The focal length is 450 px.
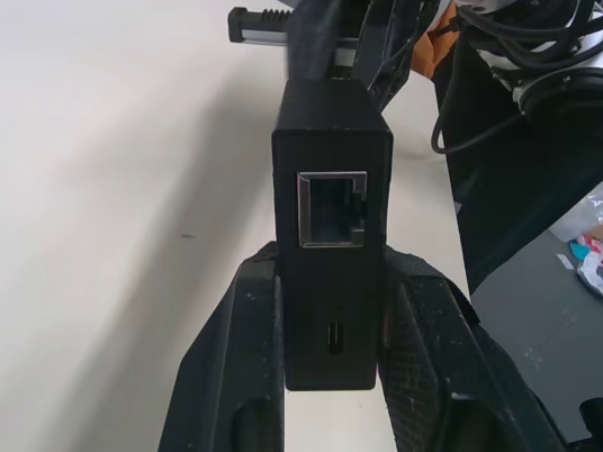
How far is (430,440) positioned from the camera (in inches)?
2.45

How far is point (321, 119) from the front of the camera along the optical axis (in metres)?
0.08

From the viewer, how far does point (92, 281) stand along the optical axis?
0.616 ft

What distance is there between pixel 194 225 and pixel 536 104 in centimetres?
26.5

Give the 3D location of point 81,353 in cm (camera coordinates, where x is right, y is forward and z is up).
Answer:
(-8.3, 16.5, -4.8)

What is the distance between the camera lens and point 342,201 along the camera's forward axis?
0.258ft

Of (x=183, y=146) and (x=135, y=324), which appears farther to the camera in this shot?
(x=183, y=146)

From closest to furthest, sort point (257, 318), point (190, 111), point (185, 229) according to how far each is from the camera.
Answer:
1. point (257, 318)
2. point (185, 229)
3. point (190, 111)

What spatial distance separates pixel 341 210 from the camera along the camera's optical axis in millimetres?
79

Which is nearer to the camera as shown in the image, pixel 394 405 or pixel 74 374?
pixel 394 405

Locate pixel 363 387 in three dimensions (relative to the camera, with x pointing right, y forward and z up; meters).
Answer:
(0.013, 0.092, -0.033)

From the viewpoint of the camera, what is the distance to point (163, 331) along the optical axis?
0.614 feet

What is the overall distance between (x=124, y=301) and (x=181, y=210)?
2.73 inches

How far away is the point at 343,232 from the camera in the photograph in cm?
8.1

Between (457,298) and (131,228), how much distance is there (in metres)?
0.18

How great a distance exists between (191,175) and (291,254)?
0.20 meters

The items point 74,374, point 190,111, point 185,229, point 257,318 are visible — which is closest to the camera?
point 257,318

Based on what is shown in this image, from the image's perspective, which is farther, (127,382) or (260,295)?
(127,382)

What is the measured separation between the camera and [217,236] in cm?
24.1

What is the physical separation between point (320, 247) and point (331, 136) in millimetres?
20

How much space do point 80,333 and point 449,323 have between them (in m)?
0.15

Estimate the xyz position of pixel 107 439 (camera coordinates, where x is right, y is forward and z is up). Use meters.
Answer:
(-0.066, 0.148, -0.072)

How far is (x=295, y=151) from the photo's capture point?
7.8 cm
